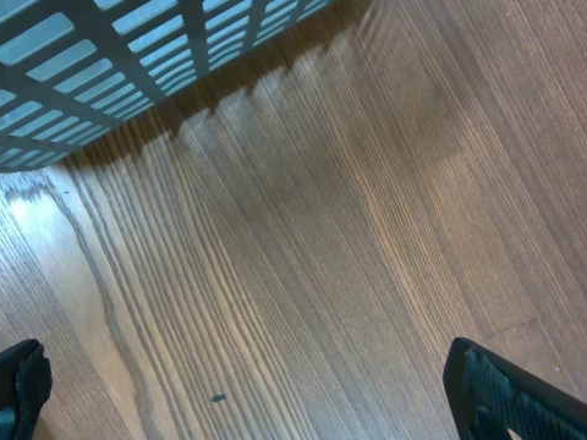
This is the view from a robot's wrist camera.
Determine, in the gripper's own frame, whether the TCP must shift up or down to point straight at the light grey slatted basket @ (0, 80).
up

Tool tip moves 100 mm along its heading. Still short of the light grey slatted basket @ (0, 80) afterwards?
no

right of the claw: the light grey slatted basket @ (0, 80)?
no

